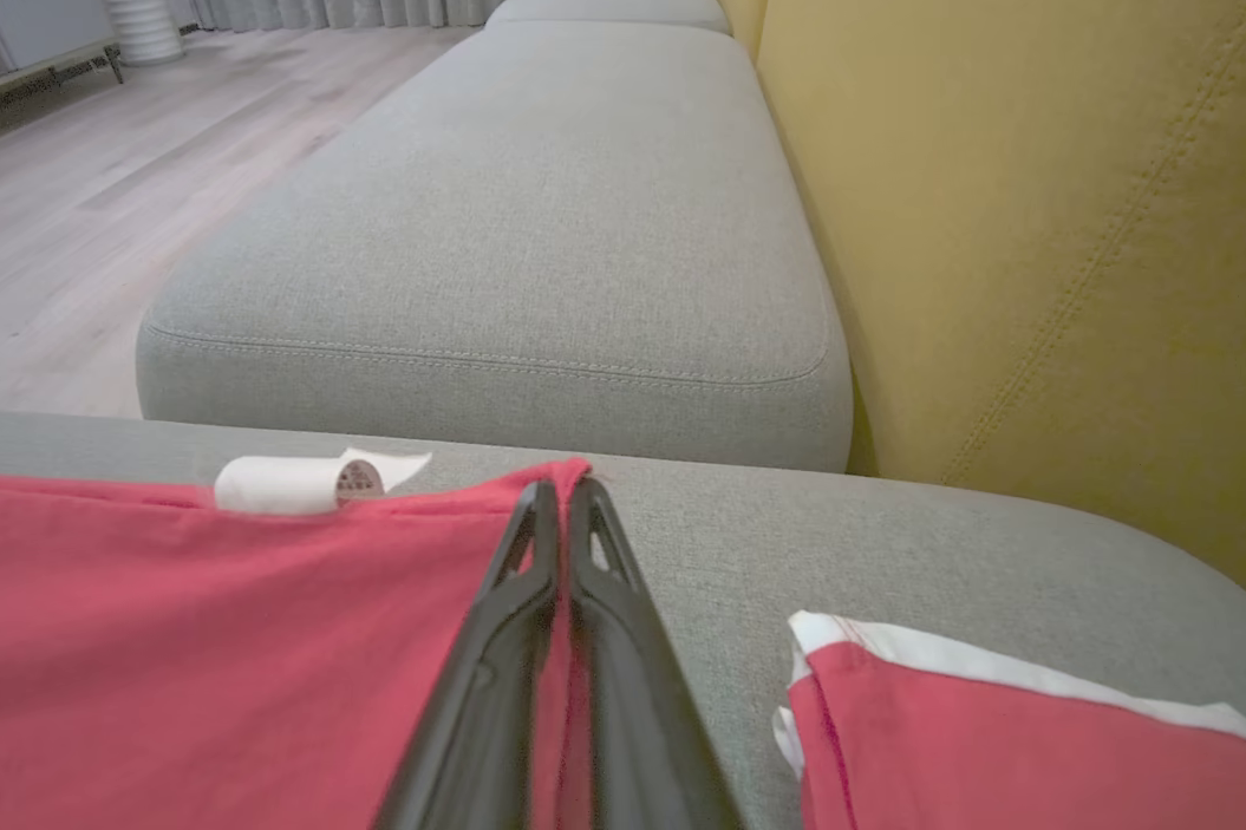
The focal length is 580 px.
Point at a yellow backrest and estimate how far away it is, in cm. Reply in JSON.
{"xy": [1045, 129], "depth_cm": 28.6}
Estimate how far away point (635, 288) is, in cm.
40.3
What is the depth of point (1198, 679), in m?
0.197
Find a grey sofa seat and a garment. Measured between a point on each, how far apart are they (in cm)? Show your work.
Grey sofa seat: pixel (521, 276), depth ~ 41.3 cm
Garment: pixel (951, 739), depth ~ 13.6 cm
Gap across the image ~ 22.7 cm
Depth gap = 41.3 - 13.6 = 27.7 cm
Distance = sqrt(gap across the image**2 + depth gap**2) = sqrt(22.7**2 + 27.7**2) = 35.8 cm
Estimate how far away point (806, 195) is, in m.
0.657
